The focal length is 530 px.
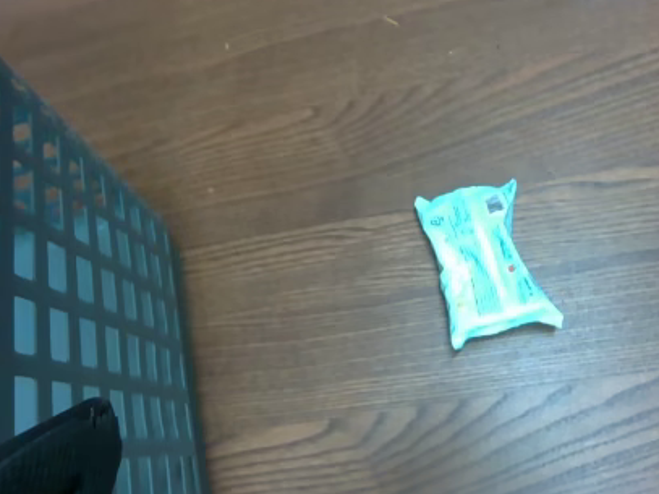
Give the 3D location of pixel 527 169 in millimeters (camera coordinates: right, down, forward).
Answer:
(168, -66, 431)

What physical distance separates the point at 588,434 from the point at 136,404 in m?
0.301

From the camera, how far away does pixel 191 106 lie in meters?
0.542

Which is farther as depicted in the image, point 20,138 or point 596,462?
point 596,462

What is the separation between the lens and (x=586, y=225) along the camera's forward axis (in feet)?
1.319

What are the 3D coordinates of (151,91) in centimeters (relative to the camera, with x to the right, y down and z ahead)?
(-18.1, -16.0, 56.2)

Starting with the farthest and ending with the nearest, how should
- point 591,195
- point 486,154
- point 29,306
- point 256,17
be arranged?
point 256,17 → point 486,154 → point 591,195 → point 29,306

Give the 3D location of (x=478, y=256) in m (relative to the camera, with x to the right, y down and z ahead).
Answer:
(0.114, 0.007, 0.392)

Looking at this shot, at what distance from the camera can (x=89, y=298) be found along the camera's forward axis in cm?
30.3

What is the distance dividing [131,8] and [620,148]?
21.07 inches

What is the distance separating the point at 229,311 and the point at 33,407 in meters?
0.228

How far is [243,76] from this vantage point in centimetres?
53.9

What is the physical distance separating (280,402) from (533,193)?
0.875 feet

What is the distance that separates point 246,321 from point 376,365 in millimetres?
117

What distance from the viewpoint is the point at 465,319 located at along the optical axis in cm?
38.0

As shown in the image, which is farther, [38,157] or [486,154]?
[486,154]

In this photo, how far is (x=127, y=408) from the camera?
0.310m

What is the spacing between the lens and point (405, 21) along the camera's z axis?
51.1cm

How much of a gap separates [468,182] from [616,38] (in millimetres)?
195

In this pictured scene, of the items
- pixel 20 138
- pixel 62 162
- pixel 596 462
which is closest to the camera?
pixel 20 138

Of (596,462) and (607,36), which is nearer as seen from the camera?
(596,462)

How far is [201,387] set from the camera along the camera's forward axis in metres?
0.445

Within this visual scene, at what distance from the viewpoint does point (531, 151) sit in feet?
1.425
